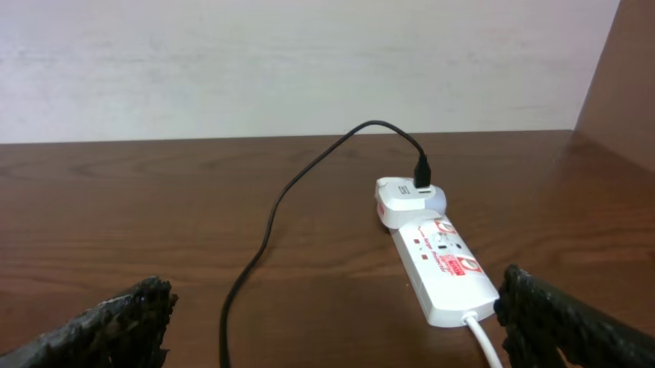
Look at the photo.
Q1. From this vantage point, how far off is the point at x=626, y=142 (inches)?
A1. 22.4 in

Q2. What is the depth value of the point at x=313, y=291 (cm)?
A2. 30.8 cm

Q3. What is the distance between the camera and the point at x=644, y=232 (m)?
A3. 0.393 m

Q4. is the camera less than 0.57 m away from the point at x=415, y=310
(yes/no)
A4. Yes

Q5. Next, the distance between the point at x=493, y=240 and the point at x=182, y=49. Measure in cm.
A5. 52.9 cm

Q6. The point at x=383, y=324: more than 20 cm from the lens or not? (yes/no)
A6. Yes

